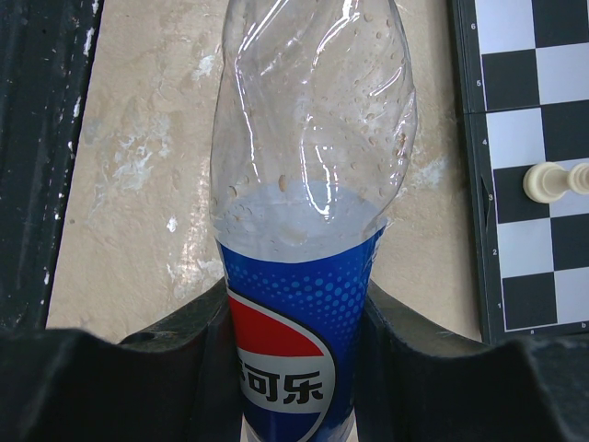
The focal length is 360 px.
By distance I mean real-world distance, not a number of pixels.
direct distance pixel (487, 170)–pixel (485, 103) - 42 mm
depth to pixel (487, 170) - 229 mm
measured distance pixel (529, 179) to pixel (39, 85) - 318 mm
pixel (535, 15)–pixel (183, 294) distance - 290 mm
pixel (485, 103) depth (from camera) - 227 mm
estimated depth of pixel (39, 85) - 232 mm
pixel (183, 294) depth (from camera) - 246 mm
